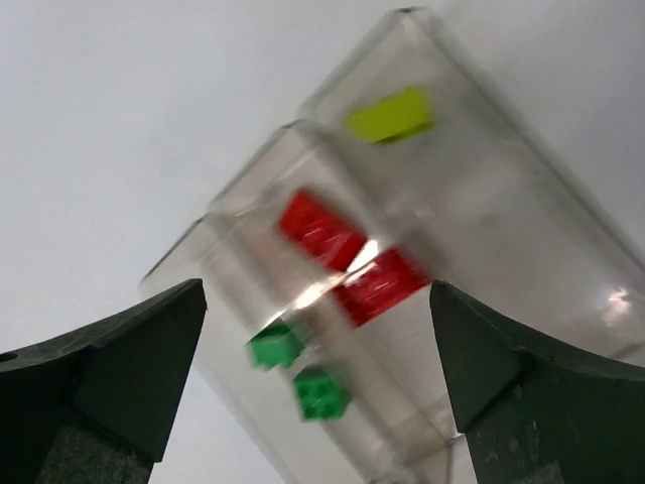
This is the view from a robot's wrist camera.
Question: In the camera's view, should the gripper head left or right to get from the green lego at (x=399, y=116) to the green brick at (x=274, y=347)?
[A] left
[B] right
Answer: A

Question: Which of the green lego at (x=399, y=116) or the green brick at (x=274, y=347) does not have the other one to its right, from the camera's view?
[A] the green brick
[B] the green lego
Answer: B

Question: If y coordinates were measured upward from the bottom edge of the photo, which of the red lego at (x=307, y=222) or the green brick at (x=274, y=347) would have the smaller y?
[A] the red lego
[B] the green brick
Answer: B

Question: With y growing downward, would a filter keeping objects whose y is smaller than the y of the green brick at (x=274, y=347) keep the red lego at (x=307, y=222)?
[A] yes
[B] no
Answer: A

